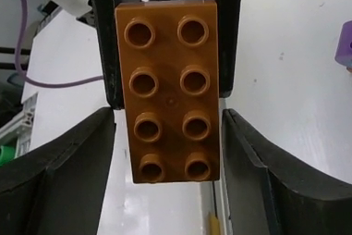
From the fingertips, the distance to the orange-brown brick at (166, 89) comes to 3 cm.
